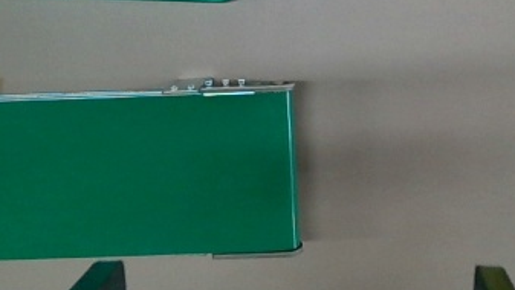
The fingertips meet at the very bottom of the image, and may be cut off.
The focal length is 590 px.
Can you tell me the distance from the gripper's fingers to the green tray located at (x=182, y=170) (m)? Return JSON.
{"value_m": 0.391}
